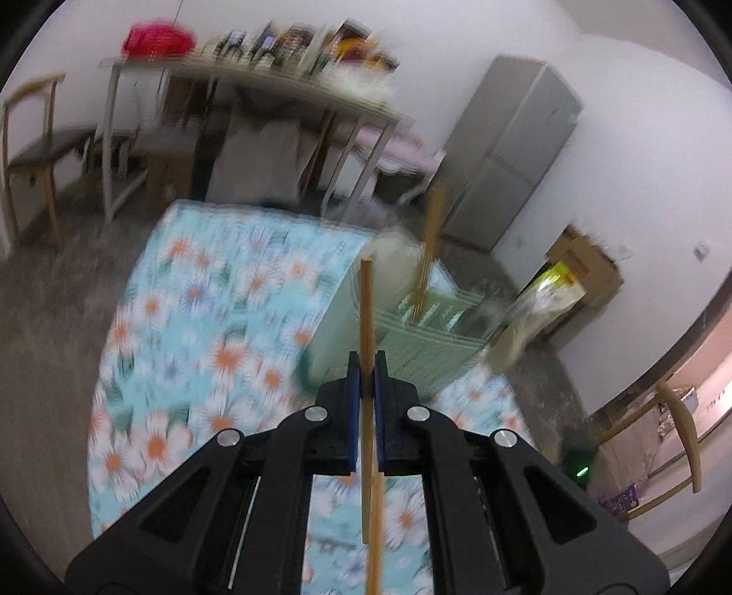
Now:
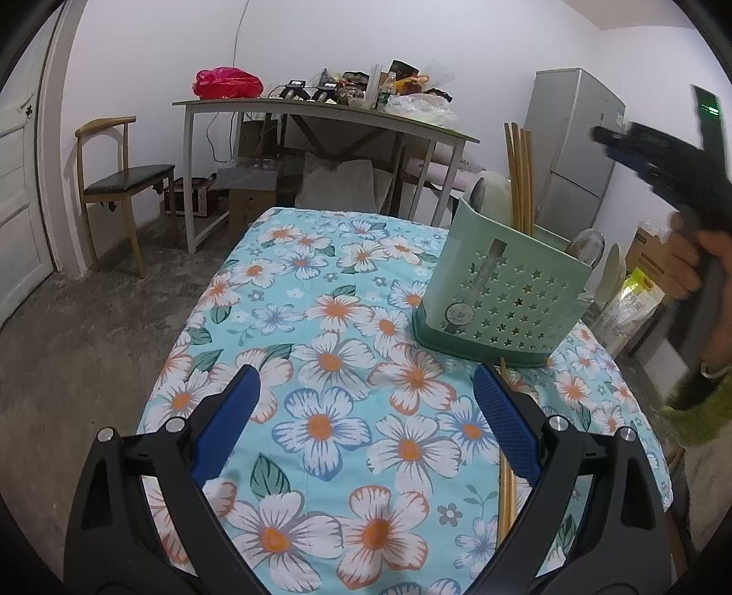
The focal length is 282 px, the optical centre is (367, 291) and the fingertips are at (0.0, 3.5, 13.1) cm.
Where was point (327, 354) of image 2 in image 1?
[219, 417]
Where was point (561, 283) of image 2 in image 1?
[448, 357]
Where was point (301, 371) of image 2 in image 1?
[199, 436]
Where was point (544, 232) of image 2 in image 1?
[438, 302]
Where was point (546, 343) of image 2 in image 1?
[434, 386]
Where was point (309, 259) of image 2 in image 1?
[203, 289]
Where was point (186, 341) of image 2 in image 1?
[103, 398]
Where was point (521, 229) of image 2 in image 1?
[413, 304]
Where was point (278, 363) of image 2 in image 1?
[180, 430]
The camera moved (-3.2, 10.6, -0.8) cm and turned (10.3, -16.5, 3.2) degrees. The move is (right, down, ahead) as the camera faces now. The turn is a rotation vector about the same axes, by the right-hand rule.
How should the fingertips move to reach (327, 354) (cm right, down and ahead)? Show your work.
Match in image 1: (219, 417)
Lens distortion: too large to triangulate
Estimated depth ≈ 22.3 cm
Right of the camera = (x - centre x) × depth / focal length = (327 - 367) × 22.3 / 282 = -3.2 cm
Down from the camera = (y - centre y) × depth / focal length = (354 - 291) × 22.3 / 282 = 5.0 cm
From the fingertips = (right, down, depth) - fingertips = (-3.2, 5.0, 22.3) - (0.0, 3.5, 13.1) = (-3.2, 1.5, 9.2) cm
Between the fingers? no
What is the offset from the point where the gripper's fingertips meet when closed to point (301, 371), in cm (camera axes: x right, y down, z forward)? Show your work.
Match in image 1: (199, 436)
Lens distortion: too large to triangulate
Estimated depth ≈ 20.4 cm
Right of the camera ≈ -5.1 cm
Down from the camera ≈ 6.1 cm
From the fingertips = (right, down, depth) - fingertips = (-5.1, 6.1, 20.4) - (0.0, 3.5, 13.1) = (-5.1, 2.6, 7.3) cm
Between the fingers? no
